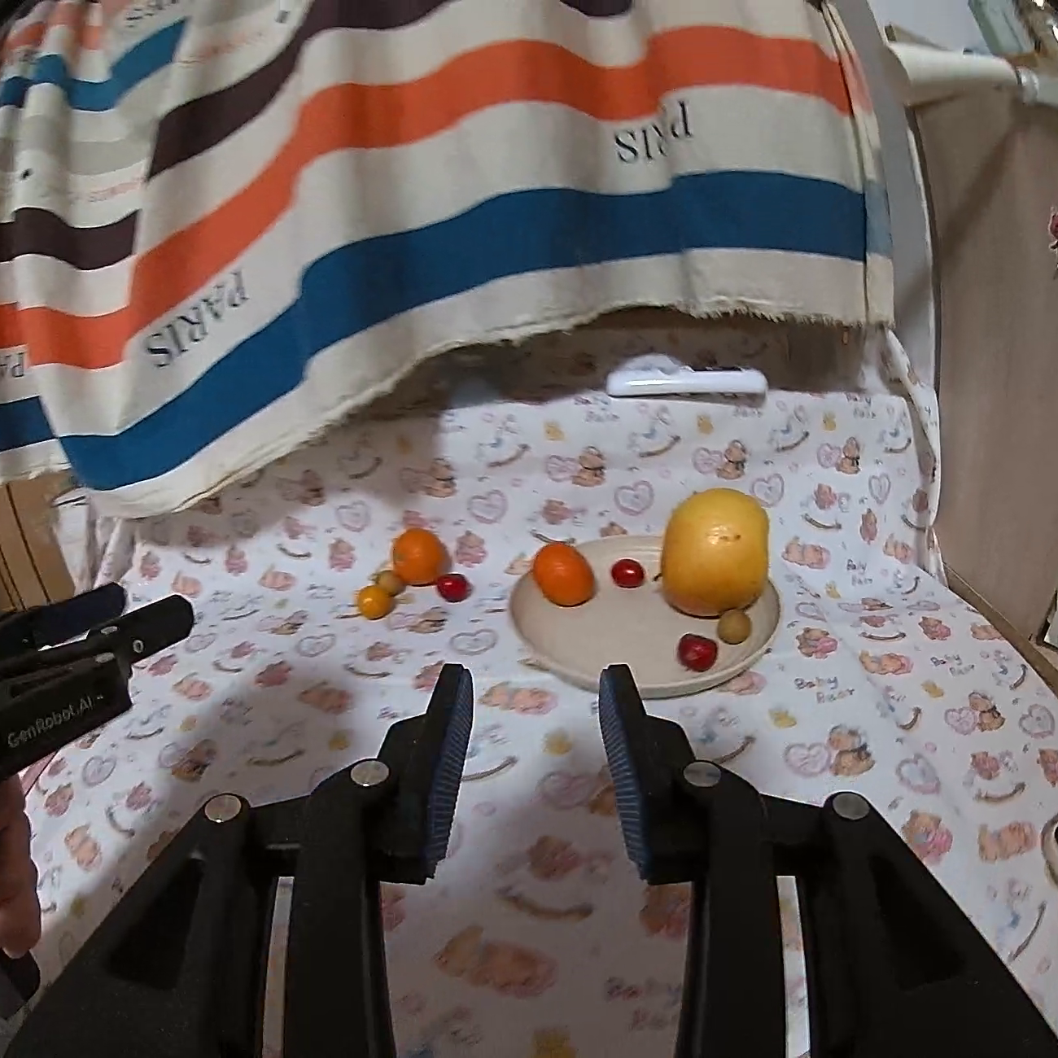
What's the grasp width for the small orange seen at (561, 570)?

4.0 centimetres.

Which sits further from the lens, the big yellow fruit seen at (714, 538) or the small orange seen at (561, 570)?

The small orange.

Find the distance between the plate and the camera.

35.3 centimetres.

